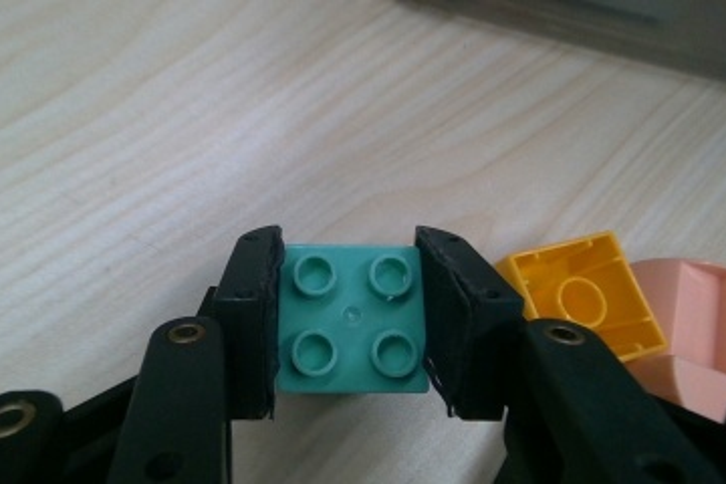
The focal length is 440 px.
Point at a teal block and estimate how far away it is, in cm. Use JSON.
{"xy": [349, 297], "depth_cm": 9.0}
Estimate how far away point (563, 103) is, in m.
0.16
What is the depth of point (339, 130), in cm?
14.5
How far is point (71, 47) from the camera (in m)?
0.15
